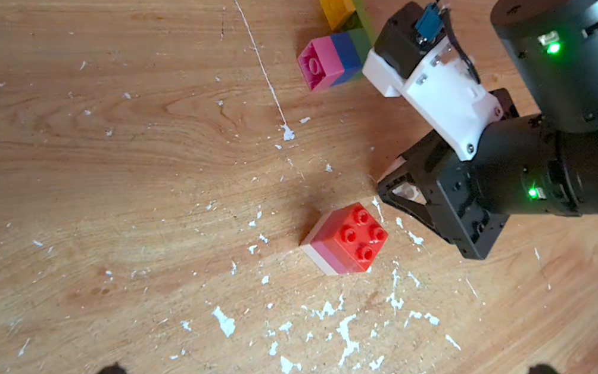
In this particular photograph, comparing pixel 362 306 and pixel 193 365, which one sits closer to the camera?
pixel 193 365

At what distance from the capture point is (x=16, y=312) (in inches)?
9.34

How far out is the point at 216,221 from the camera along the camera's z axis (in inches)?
11.42

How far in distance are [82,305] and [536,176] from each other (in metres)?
0.27

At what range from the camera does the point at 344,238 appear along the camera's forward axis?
0.26 metres

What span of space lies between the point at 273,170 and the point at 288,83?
0.244 ft

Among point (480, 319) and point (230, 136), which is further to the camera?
point (480, 319)

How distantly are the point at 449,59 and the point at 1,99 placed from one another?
0.28 metres

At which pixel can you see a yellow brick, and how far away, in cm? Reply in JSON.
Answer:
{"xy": [339, 0], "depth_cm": 34.4}

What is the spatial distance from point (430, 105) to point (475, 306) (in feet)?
0.70

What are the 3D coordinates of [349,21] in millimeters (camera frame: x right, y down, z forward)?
(47, -142, 355)

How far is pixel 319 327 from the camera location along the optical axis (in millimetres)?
304

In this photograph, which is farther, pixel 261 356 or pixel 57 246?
pixel 261 356

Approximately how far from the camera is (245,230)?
0.30m

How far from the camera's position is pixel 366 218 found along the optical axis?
26.8cm

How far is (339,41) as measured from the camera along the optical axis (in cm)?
32.7

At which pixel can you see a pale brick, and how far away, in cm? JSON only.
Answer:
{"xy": [325, 262], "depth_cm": 29.8}

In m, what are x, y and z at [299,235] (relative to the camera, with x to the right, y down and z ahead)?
(0.002, 0.034, 0.312)

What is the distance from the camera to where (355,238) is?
10.27 inches
